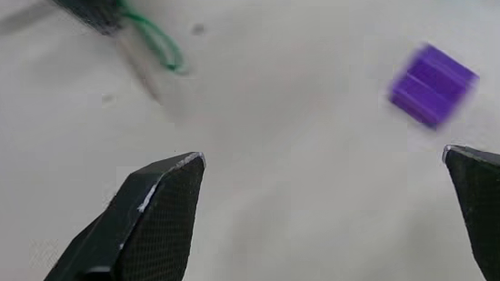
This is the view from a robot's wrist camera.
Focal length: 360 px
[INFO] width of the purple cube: 1.1 in
